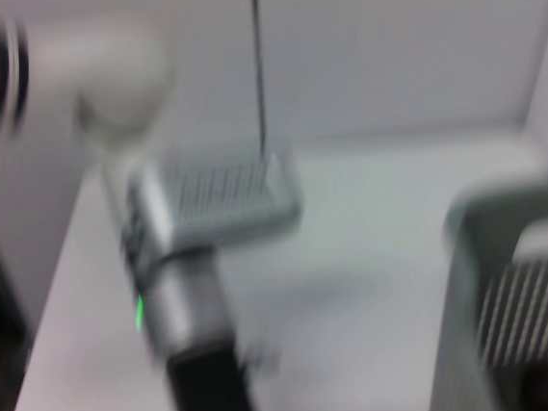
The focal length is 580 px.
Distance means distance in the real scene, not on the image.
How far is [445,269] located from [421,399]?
165mm

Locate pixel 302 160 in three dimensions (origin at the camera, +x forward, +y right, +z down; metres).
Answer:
(0.783, 0.039, -0.061)

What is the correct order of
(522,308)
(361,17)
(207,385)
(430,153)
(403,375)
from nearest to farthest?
(207,385) → (522,308) → (403,375) → (361,17) → (430,153)

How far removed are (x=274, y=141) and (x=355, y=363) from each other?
333 mm

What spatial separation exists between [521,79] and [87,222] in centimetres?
56.5

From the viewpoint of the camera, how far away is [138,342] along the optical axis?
1.866 feet

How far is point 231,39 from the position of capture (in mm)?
669

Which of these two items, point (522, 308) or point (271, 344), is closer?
point (522, 308)

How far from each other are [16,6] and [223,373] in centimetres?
48.4

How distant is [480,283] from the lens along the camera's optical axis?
42.7cm

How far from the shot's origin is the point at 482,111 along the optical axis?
0.753m

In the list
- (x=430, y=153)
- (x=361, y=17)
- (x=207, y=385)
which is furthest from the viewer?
(x=430, y=153)

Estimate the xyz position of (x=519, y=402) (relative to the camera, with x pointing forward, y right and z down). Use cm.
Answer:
(47.9, 20.3, 16.3)

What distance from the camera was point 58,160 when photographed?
76.0 centimetres

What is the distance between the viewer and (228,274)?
634mm

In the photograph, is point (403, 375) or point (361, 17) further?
point (361, 17)

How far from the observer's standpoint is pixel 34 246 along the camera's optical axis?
0.849m

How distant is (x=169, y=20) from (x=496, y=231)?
16.94 inches

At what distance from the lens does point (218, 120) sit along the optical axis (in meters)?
0.734

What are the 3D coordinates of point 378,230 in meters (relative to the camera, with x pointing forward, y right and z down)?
(0.676, 0.121, 0.029)

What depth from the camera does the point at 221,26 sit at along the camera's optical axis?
65.9cm

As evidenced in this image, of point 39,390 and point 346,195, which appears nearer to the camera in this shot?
point 39,390

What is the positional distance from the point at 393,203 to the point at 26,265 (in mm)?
539
